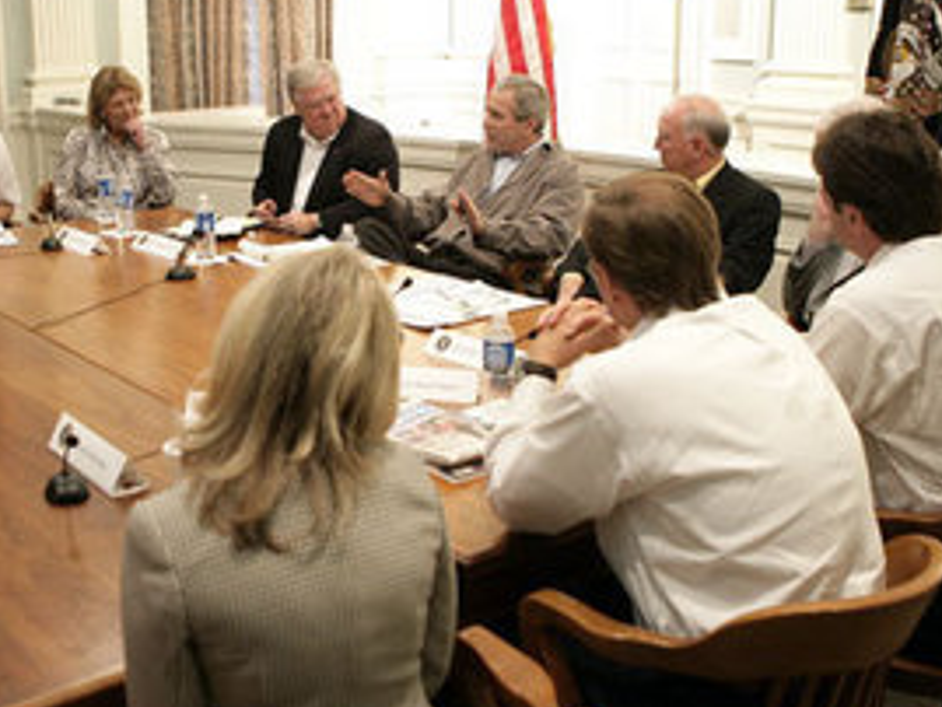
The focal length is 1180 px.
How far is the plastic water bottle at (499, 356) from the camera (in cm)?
241.4
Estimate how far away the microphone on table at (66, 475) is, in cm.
196.1
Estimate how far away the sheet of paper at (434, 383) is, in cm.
244.5
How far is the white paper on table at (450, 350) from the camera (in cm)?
268.6
